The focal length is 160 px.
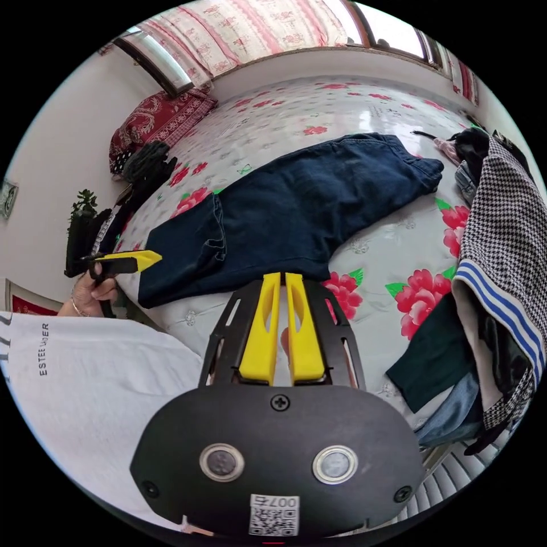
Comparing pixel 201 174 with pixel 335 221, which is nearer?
pixel 335 221

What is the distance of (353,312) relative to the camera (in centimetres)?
27.7

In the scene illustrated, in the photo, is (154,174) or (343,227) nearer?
(343,227)

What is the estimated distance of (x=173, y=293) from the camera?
1.387 ft

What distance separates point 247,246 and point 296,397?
1.202ft

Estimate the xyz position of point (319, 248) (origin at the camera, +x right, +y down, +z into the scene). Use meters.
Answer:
(0.092, -0.063, 0.313)

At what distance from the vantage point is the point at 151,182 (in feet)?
2.627

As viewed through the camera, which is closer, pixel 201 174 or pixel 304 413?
pixel 304 413

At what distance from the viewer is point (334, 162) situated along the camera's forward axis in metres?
0.348

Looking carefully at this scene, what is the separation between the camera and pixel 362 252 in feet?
0.989

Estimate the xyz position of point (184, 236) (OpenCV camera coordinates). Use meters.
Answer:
(-0.301, -0.146, 0.478)

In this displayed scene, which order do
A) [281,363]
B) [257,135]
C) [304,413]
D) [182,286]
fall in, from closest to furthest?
[304,413] → [281,363] → [182,286] → [257,135]

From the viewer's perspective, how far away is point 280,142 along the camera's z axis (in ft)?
1.708

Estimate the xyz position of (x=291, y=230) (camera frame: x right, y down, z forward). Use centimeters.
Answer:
(4.1, -11.3, 35.8)

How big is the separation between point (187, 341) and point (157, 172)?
1.149 m

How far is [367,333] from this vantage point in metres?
0.257

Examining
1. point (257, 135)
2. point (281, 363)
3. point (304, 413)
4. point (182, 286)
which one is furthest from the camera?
point (257, 135)

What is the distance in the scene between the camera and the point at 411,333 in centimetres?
22.5

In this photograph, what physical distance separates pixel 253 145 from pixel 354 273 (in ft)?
2.324

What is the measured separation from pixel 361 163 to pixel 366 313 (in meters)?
0.375

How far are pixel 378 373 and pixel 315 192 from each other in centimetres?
42.1

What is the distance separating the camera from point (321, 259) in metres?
0.312

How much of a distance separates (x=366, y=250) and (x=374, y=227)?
0.218ft
